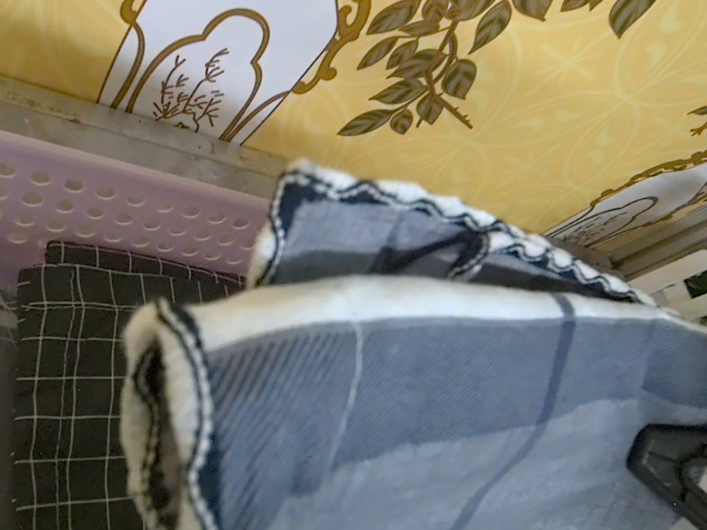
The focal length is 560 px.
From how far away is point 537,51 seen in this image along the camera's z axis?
459 millimetres

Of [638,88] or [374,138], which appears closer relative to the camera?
[374,138]

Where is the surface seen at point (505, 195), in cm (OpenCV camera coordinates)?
(14.8, -6.7, 63.7)

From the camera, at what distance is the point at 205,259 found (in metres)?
0.303

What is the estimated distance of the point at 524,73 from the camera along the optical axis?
0.477 meters

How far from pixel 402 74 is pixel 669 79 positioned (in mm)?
241

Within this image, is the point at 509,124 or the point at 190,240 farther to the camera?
the point at 509,124

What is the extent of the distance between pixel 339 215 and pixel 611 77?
482 mm

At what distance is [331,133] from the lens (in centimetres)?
46.8

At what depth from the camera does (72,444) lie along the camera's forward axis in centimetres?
21.2

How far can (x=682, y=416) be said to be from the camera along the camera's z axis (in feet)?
0.731

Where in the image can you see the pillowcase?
(412,447)

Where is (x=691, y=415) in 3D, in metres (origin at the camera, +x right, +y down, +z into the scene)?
(0.111, 0.049, 0.223)

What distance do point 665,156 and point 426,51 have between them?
0.346 m

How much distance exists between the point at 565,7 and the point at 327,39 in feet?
0.543

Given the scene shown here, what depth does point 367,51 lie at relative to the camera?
40.4 cm

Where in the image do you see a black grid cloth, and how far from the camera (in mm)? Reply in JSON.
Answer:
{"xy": [84, 491], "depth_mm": 211}

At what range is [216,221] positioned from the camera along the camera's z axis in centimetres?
28.0

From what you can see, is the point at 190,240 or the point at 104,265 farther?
the point at 190,240
